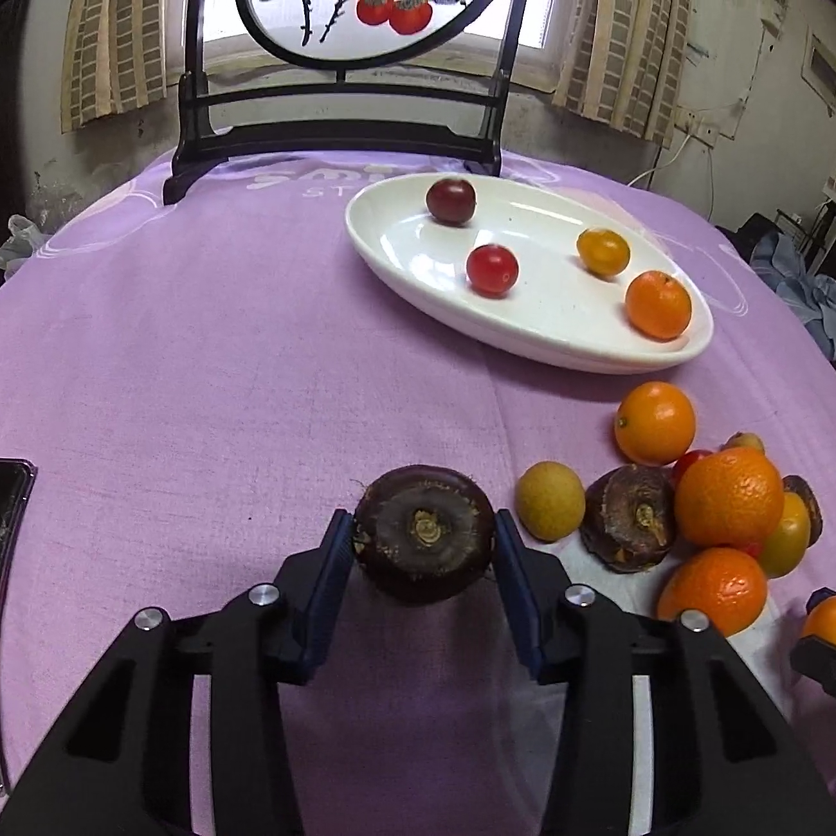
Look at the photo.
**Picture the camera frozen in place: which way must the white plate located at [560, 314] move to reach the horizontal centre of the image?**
left

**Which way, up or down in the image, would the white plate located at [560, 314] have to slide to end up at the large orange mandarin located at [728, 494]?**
down

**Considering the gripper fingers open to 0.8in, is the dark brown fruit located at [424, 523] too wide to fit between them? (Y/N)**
Y

